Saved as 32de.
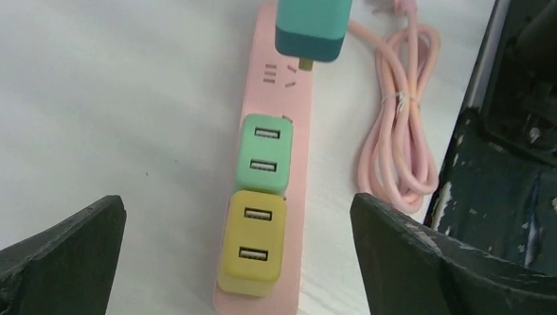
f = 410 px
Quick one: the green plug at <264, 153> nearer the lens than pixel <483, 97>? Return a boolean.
true
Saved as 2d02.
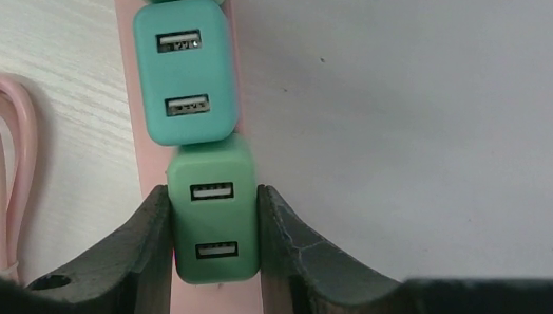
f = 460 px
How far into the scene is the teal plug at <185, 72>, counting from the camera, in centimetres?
around 12.2 centimetres
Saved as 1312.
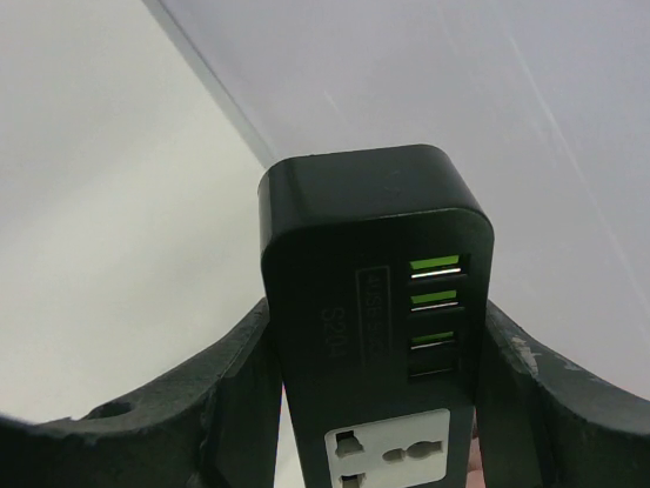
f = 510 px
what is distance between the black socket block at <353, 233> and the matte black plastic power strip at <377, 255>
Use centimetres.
around 0.7 centimetres
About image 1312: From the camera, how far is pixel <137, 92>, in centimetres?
around 39.1 centimetres
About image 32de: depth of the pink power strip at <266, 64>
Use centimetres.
around 28.0 centimetres
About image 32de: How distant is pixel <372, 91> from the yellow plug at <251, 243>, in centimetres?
around 19.4 centimetres
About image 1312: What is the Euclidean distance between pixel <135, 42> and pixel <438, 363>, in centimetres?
around 37.0 centimetres
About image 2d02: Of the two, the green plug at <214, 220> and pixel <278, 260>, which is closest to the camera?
pixel <278, 260>
